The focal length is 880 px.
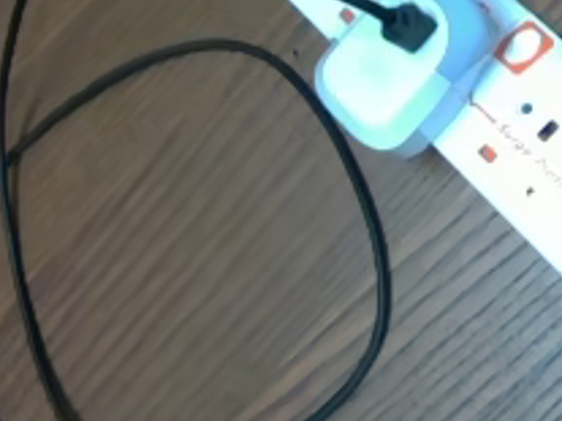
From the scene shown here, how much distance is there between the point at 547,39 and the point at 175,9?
0.19m

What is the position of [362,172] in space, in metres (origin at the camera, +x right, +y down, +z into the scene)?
(0.036, -0.017, 0.386)

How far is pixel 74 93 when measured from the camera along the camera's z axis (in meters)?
0.46

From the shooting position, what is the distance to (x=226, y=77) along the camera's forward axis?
0.42 metres

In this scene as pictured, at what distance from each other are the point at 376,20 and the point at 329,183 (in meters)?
0.09

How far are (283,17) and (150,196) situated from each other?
4.21 inches

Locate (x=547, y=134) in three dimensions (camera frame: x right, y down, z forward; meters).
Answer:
(0.101, -0.028, 0.323)

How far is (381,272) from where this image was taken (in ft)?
1.24

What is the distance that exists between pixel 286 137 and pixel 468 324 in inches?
4.63

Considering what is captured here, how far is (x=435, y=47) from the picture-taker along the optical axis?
31.2 centimetres

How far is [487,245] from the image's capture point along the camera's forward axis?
35.8cm

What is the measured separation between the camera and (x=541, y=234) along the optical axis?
1.063 feet

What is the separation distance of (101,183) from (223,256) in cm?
7.9

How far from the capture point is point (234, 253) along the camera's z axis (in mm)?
412

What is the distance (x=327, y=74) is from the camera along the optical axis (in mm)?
338

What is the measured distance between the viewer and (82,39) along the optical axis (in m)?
0.47

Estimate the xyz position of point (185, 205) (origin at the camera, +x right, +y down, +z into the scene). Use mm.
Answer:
(-43, -4, 426)

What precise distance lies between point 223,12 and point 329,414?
19.3 cm
